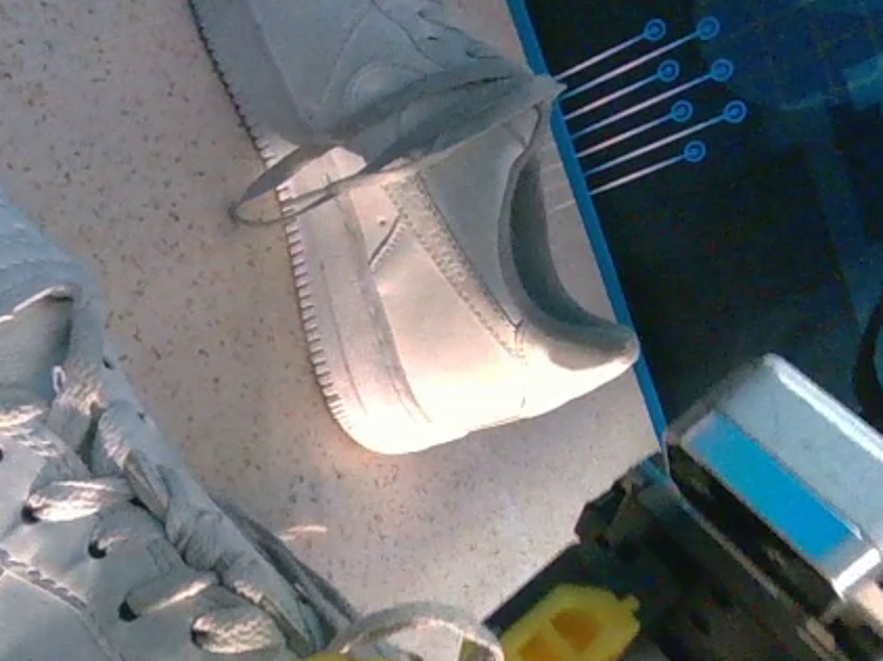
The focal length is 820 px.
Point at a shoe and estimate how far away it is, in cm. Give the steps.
Position in the image: (398, 134)
Edges: (245, 193), (554, 100)
Apparent size = sqrt((554 - 245)^2 + (193 - 100)^2) = 323 px
True size ≈ 12.3 cm
Depth = focal length * true size / apparent size = 820 * 12.3 / 323 = 31.2 cm
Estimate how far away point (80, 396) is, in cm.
15.9
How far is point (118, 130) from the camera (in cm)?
28.6
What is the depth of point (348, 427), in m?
0.345
